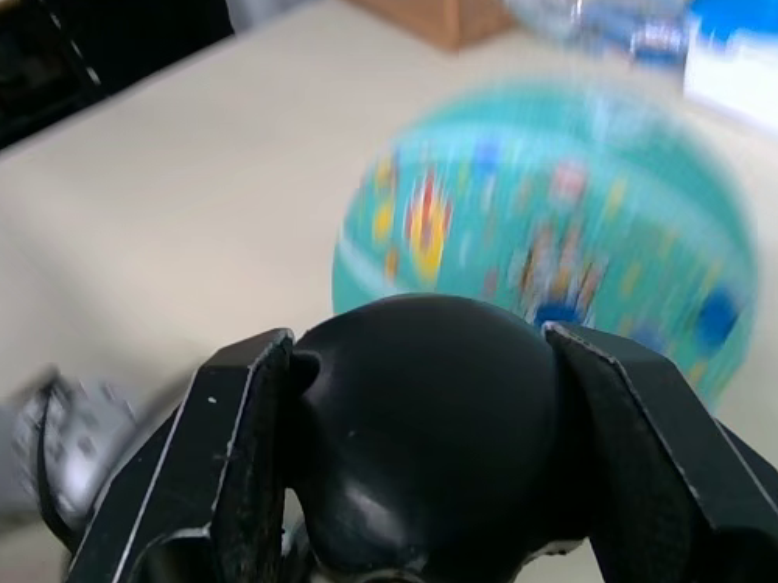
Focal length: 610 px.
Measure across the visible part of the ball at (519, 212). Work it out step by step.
Actual size ≈ 16.2 cm
Endpoints: (366, 175), (756, 269)
Size in pixels = √((756 − 366)² + (269 − 175)²) = 401 px
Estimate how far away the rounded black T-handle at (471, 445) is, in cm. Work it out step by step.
Actual size ≈ 3.7 cm
Endpoints: (295, 488), (568, 423)
Size in pixels = √((568 − 295)² + (488 − 423)²) = 281 px
Depth = focal length × actual size / size in pixels = 610 × 3.7 / 281 = 8.0 cm
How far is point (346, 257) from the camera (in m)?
0.265
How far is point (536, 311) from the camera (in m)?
0.213
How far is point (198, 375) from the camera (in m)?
0.077
